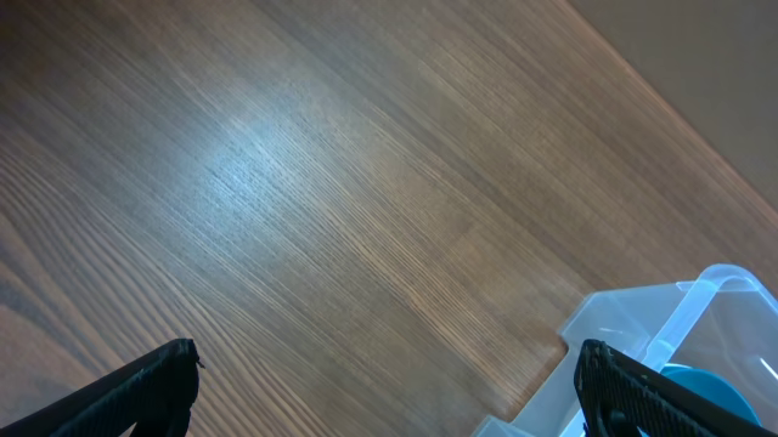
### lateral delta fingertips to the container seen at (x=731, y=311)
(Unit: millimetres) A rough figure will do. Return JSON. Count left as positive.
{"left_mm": -256}

